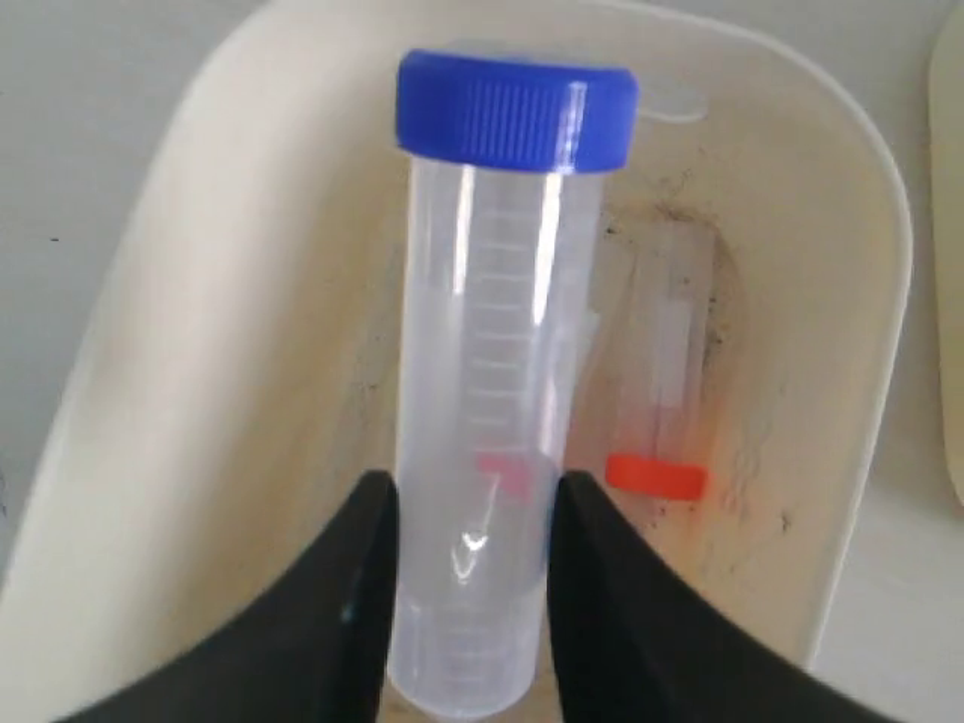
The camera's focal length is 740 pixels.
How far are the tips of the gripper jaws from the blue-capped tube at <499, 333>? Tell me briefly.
1.3 inches away.
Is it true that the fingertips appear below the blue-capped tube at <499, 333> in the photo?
Yes.
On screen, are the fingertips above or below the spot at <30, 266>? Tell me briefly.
The fingertips appear below the spot at <30, 266> in the photo.
